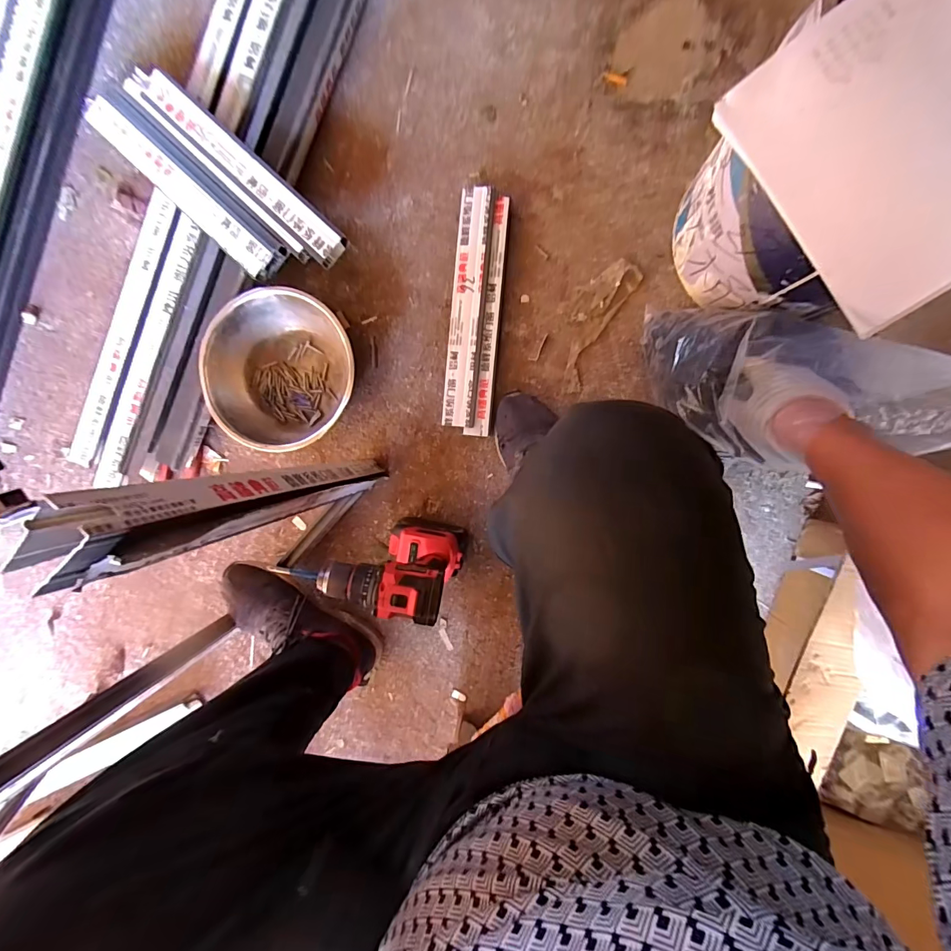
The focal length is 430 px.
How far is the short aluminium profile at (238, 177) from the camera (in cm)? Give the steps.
Edges: (137, 75), (336, 262)
Physical size ~ 39.2 cm
Apparent size = sqrt((336 - 137)**2 + (262 - 75)**2) = 273 px
Distance = focal length * physical size / apparent size = 430 * 39.2 / 273 = 61.7 cm
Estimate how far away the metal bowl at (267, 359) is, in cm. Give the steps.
Edges: (276, 286), (276, 453)
Physical size ~ 26.1 cm
Apparent size = 453 - 286 = 167 px
Distance = focal length * physical size / apparent size = 430 * 26.1 / 167 = 67.2 cm
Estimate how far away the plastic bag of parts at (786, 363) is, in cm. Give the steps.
Edges: (652, 388), (950, 388)
Physical size ~ 36.3 cm
Apparent size = 950 - 652 = 298 px
Distance = focal length * physical size / apparent size = 430 * 36.3 / 298 = 52.4 cm
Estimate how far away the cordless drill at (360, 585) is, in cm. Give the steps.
Edges: (273, 569), (440, 609)
Physical size ~ 22.9 cm
Apparent size = sqrt((440 - 273)**2 + (609 - 569)**2) = 172 px
Distance = focal length * physical size / apparent size = 430 * 22.9 / 172 = 57.2 cm
